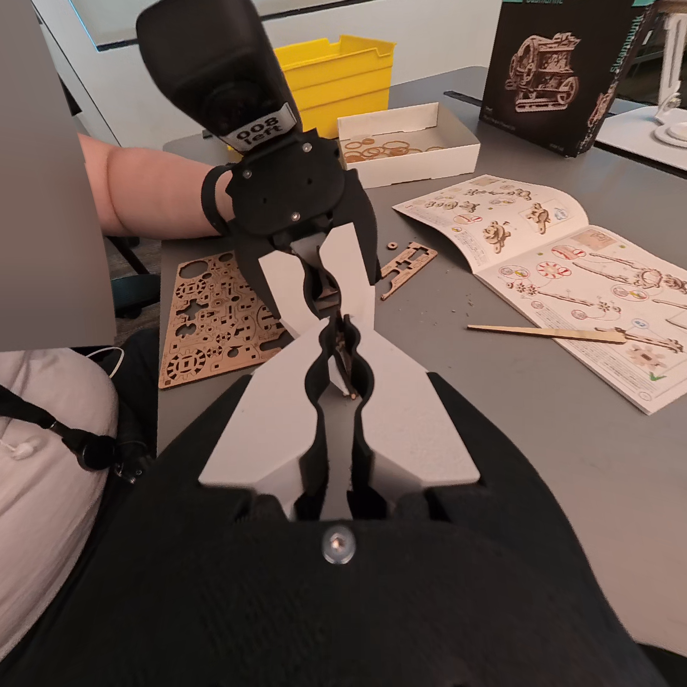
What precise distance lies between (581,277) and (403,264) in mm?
151

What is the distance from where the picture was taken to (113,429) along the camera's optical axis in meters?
0.317

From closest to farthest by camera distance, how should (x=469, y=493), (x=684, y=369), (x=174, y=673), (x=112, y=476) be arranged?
(x=174, y=673), (x=469, y=493), (x=684, y=369), (x=112, y=476)

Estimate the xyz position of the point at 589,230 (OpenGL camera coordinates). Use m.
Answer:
(0.240, 0.110, -0.281)

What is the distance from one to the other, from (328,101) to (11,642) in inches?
27.52

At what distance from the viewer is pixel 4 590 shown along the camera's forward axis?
8.29 inches

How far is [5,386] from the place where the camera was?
24.5 centimetres

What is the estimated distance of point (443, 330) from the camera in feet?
0.754

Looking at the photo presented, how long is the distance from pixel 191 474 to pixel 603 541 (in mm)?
191

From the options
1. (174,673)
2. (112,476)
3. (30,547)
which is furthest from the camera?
(112,476)

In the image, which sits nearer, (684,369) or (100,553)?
(100,553)

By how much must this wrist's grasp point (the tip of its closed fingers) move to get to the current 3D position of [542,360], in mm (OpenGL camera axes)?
(143, -25, -52)

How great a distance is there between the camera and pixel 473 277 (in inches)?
10.35

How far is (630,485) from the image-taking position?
6.06 inches

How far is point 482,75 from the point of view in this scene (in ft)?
2.134

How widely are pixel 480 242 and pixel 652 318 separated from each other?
139 mm

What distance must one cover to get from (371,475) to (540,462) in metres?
0.146

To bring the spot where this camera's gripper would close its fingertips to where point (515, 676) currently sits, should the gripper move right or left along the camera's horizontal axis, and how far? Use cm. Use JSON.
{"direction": "right", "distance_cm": 2.4}

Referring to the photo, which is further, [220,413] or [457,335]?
[457,335]

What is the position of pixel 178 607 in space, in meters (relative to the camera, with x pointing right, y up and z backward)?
(-0.025, -0.040, -0.043)

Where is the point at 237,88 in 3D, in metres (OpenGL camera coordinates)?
(-0.042, 0.101, -0.114)

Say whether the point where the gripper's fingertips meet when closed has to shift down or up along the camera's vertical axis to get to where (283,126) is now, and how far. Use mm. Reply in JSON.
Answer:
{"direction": "up", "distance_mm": 109}

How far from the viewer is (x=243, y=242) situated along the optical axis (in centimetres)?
18.4

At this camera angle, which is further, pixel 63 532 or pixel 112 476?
pixel 112 476

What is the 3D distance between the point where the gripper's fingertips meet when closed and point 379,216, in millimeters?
237

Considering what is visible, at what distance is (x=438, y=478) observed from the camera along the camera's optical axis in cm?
6.4

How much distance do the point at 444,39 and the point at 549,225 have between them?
3.419 m
